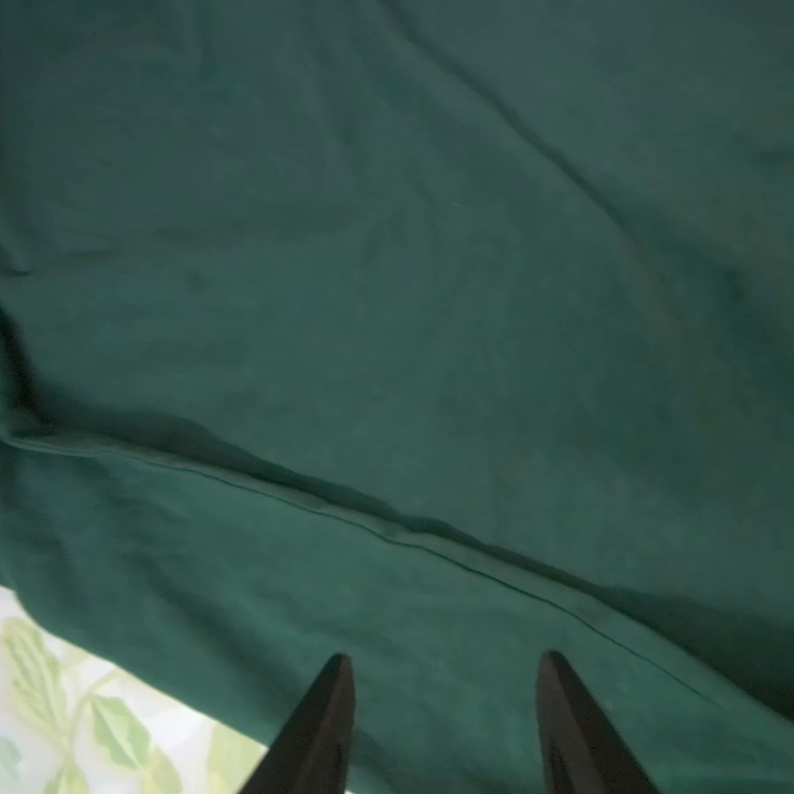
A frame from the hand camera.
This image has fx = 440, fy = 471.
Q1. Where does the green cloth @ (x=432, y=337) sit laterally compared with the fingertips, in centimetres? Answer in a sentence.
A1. Centering the tool tip on the green cloth @ (x=432, y=337) calls for a sideways translation of 0.7 cm left.

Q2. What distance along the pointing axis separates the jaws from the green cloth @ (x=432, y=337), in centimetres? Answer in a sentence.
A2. The approach-axis offset between the TCP and the green cloth @ (x=432, y=337) is 11.9 cm.

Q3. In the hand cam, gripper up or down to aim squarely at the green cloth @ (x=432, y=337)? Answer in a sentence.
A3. In the wrist camera image, pointing straight at the green cloth @ (x=432, y=337) requires the gripper to move up.

